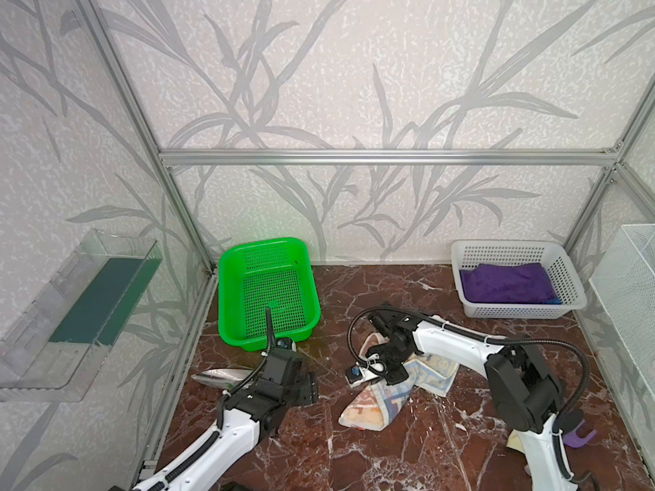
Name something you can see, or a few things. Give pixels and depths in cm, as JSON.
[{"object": "purple towel", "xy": [526, 282], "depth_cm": 115.2}, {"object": "white plastic basket", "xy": [551, 254], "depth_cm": 117.1}]
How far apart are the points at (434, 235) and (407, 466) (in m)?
0.71
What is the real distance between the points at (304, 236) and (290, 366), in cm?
62.2
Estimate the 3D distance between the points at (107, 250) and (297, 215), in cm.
50.8
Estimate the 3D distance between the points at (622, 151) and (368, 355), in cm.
83.2
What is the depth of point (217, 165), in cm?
101.0
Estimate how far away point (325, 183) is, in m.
1.05
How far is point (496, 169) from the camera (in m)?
1.03
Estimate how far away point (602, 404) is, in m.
0.93
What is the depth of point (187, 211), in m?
1.08
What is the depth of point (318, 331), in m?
1.07
